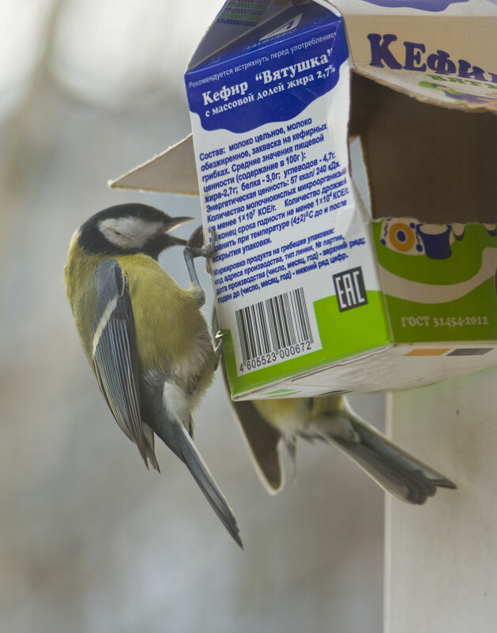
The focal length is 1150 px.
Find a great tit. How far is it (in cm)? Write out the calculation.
Position in the image: (144, 334)
Opposite edges: (107, 209), (239, 545)
Size in the image = sqrt((239 - 107)^2 + (545 - 209)^2) = 361 px
Physical size: about 12.5 cm
Depth = focal length * physical size / size in the image = 1150 * 12.5 / 361 = 39.8 cm
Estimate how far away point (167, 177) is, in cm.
42.2
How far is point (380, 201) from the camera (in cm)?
41.1
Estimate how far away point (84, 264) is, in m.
0.43
